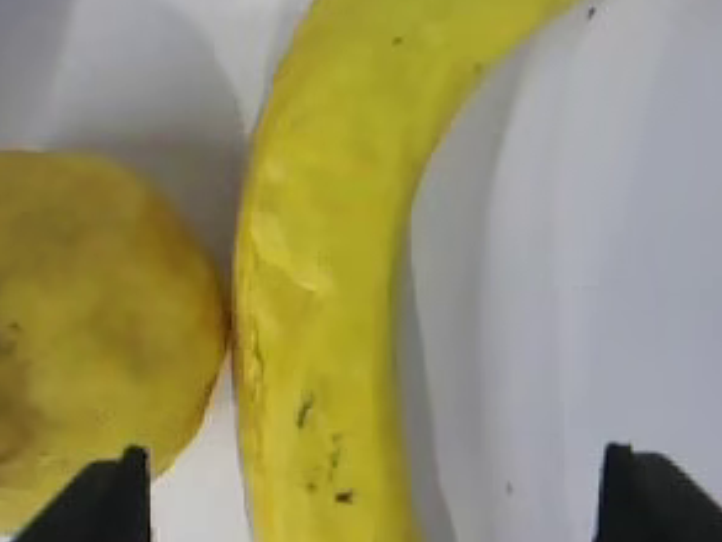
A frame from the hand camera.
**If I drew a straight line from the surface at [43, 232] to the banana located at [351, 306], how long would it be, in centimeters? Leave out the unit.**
5.6

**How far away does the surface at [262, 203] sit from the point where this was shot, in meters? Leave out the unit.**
0.222

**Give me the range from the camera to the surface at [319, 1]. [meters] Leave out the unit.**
0.229

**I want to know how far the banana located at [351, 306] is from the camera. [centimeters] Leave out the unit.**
22.3

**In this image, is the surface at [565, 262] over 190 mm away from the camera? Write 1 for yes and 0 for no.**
1

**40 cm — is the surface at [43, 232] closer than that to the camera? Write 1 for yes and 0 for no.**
1

